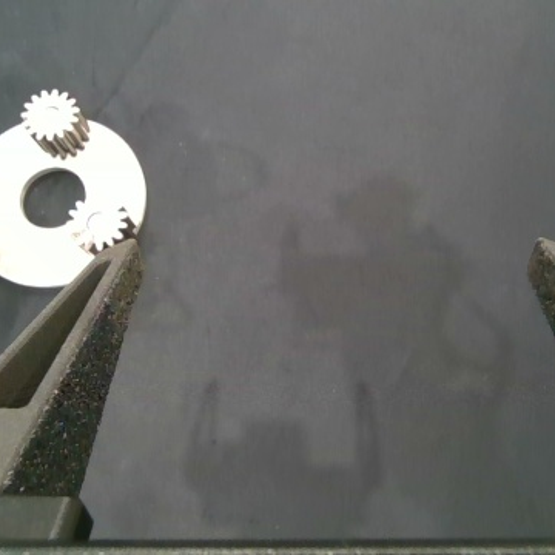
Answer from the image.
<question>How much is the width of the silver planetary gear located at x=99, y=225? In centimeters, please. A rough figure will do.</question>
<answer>3</answer>
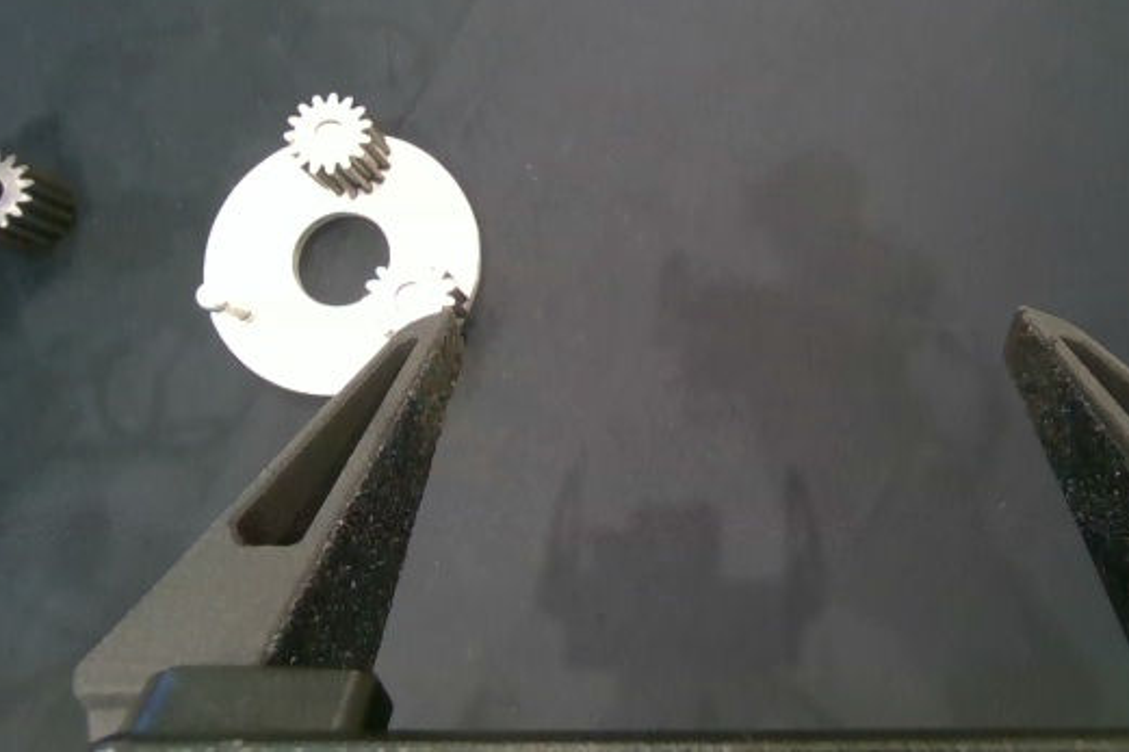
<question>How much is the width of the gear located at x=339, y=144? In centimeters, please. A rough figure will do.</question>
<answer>4</answer>
